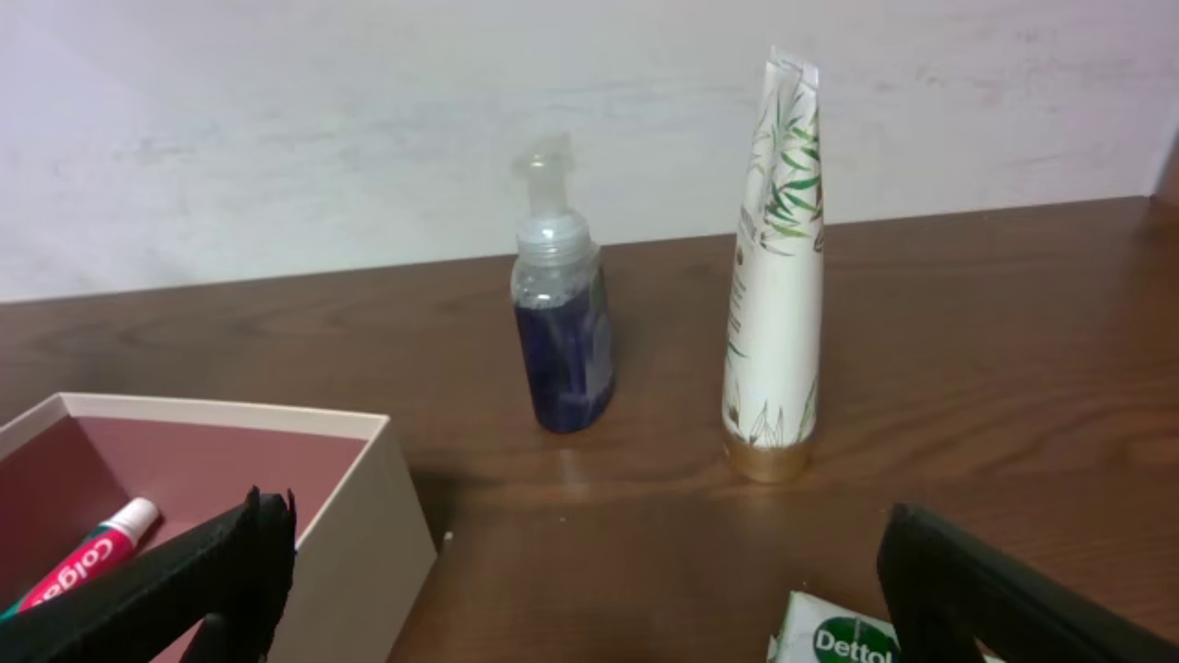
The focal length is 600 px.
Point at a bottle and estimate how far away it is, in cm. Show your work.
Position in the image: (559, 284)
Endpoints: (513, 293), (602, 280)
Size in the image = √((602 − 513)² + (293 − 280)²) = 90 px
Actual size ≈ 5.3 cm
Depth = focal length × actual size ÷ size in the image = 600 × 5.3 ÷ 90 = 35.3 cm
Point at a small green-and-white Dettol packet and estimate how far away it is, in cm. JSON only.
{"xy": [829, 634], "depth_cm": 21.6}
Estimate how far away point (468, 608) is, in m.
0.28
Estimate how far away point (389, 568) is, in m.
0.25
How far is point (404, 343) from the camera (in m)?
0.49
